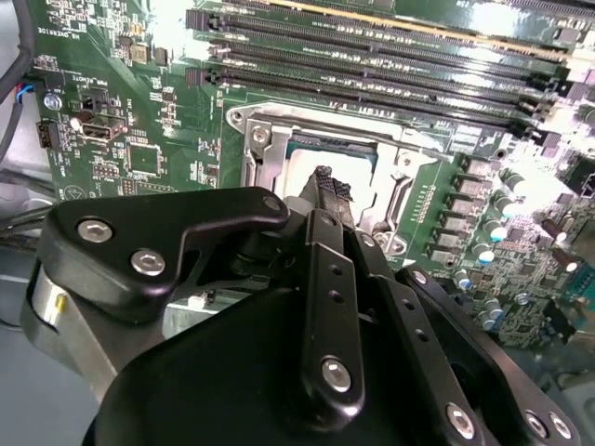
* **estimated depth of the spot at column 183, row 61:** 16 cm
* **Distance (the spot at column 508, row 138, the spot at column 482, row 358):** 12 cm
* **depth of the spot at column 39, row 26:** 16 cm
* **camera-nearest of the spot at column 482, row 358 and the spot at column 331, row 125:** the spot at column 482, row 358
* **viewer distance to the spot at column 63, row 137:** 18 cm
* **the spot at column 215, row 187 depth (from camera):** 19 cm
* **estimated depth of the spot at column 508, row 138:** 17 cm
